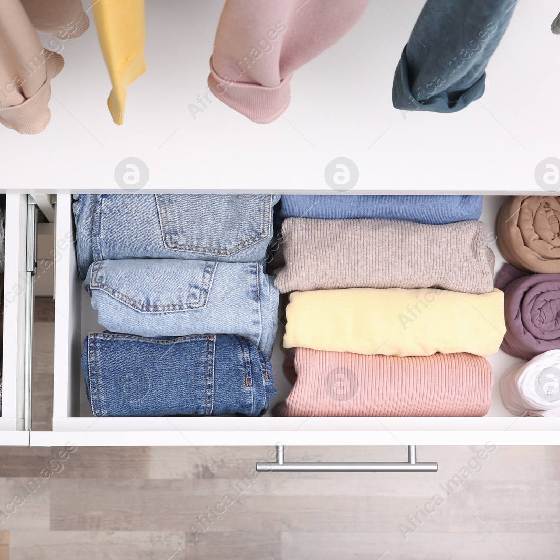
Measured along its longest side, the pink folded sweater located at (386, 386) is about 234 millimetres.
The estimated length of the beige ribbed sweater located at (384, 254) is 236 millimetres.
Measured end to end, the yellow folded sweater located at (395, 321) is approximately 241 millimetres.
